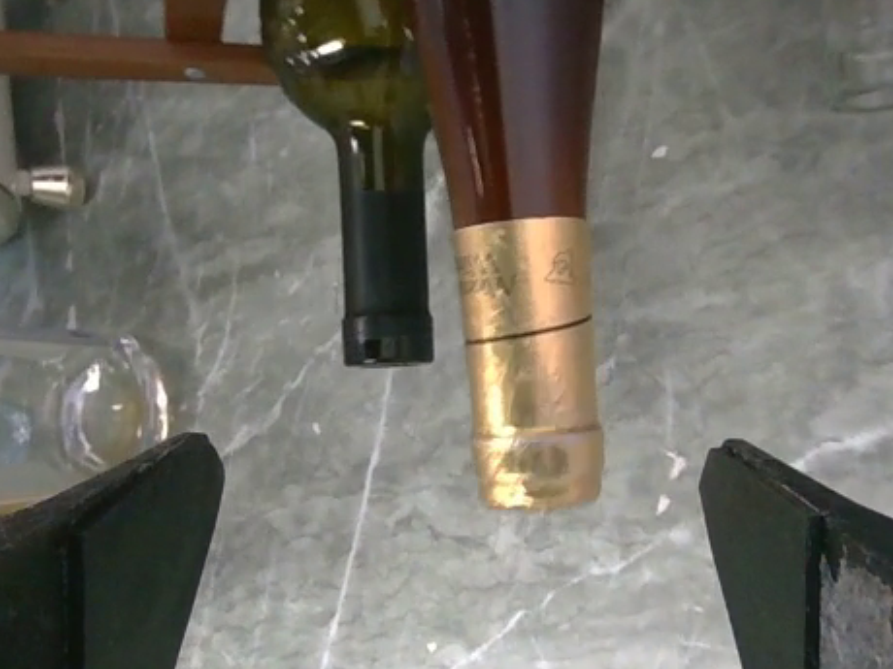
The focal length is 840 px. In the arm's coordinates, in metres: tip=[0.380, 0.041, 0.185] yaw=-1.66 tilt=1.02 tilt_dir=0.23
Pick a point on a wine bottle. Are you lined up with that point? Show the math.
Wine bottle: at (509, 161)
Where the gripper would land if lowered vertically: (532, 449)
Offset right in the picture ≈ -0.002 m
Offset up in the picture ≈ 0.060 m
Picture right, in the arm's axes = (cos(yaw), sin(yaw)) = (cos(-1.66), sin(-1.66)) = (-0.089, -0.996)
Picture up, in the arm's axes = (-sin(yaw), cos(yaw)) = (0.996, -0.089)
Move = offset right × picture right + offset up × picture up = -0.002 × (-0.089, -0.996) + 0.060 × (0.996, -0.089) = (0.060, -0.003) m
Goal = tip + move = (0.380, 0.041) + (0.060, -0.003) = (0.440, 0.038) m
Distance to move = √(0.060² + (-0.003)²) = 0.060 m
Lined up (within 0.02 m)? 0.060 ≥ 0.02, so no
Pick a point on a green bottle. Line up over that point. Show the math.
Green bottle: at (363, 84)
Where the gripper would land if lowered vertically: (532, 449)
Offset right in the picture ≈ -0.078 m
Offset up in the picture ≈ 0.110 m
Picture right, in the arm's axes = (cos(yaw), sin(yaw)) = (cos(-1.66), sin(-1.66)) = (-0.089, -0.996)
Picture up, in the arm's axes = (-sin(yaw), cos(yaw)) = (0.996, -0.089)
Move = offset right × picture right + offset up × picture up = -0.078 × (-0.089, -0.996) + 0.110 × (0.996, -0.089) = (0.117, 0.068) m
Goal = tip + move = (0.380, 0.041) + (0.117, 0.068) = (0.497, 0.109) m
Distance to move = √(0.117² + 0.068²) = 0.135 m
Already lined up (within 0.02 m)? 0.135 ≥ 0.02, so no
